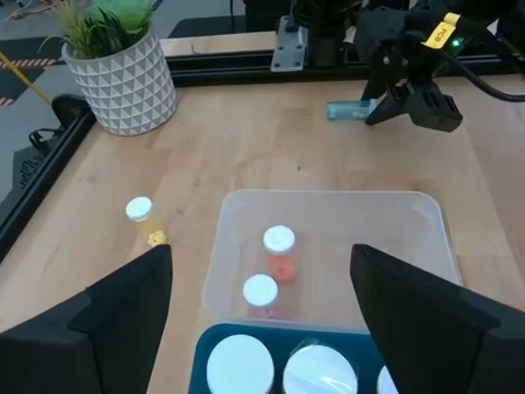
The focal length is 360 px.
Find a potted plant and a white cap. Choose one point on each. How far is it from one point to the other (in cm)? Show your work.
Potted plant: pixel (113, 53), depth ≈ 44.9 cm
White cap: pixel (240, 364), depth ≈ 23.3 cm
Difference in the image plane ≈ 33.5 cm
Depth difference = 44.9 - 23.3 = 21.6 cm
Straight-line distance = √(difference in the image plane² + depth difference²) = √(33.5² + 21.6²) = 39.9 cm
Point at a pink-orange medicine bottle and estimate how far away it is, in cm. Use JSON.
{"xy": [278, 236], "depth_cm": 29.8}
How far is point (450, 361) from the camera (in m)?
0.065
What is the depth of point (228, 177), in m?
0.444
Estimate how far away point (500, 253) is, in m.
0.323
